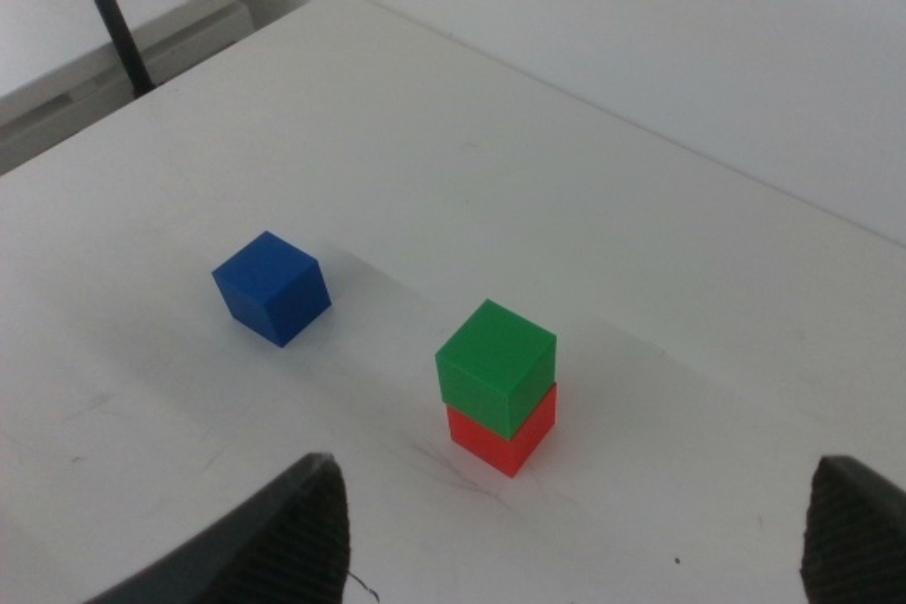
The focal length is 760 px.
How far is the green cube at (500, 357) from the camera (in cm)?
46.0
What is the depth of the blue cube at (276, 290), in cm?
52.2
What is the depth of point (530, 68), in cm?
76.3
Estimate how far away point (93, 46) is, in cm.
77.1
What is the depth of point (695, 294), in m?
0.588
